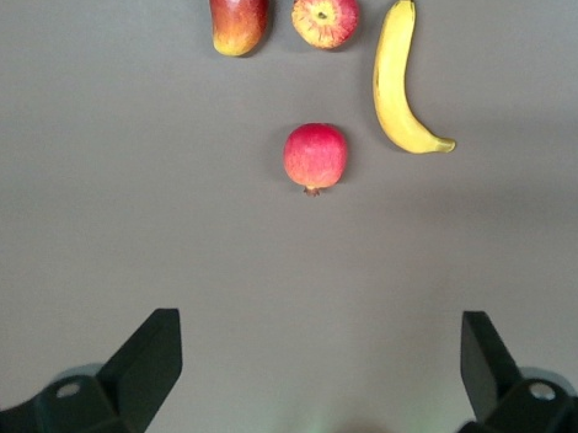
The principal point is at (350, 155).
Work out the vector from the gripper's fingertips to the yellow banana, giving x, y, z in millimetres along the camera axes x right, y down, z forward.
(61, -153, 390)
Quick one: the apple relative to the gripper fingertips, in millimetres, axes x right, y down, z forward?
(-19, -214, 353)
